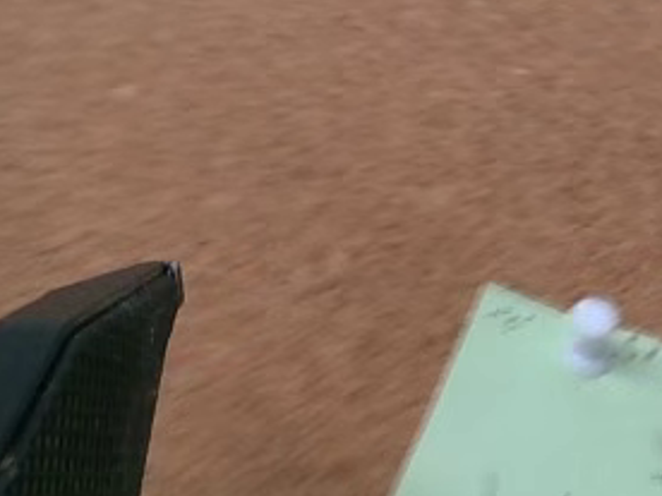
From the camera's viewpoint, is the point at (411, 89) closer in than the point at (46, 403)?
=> no
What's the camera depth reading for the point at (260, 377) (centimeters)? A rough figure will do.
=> 15cm
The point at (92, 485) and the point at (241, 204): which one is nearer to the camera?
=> the point at (92, 485)
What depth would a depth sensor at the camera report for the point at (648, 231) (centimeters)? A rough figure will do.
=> 16cm
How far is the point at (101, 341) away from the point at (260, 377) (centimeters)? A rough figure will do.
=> 7cm
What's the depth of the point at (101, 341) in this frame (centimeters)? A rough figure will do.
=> 8cm
